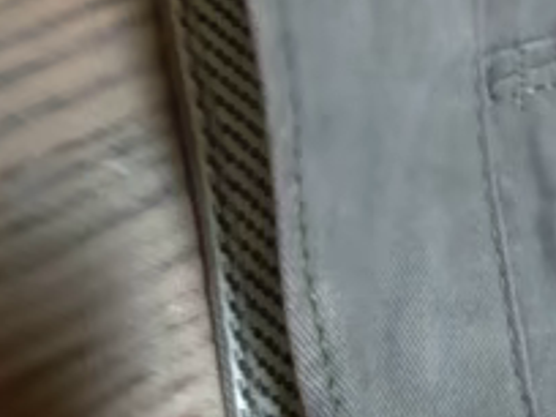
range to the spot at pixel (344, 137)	10.5 cm
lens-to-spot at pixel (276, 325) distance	9.9 cm
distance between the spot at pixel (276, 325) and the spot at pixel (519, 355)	3.2 cm
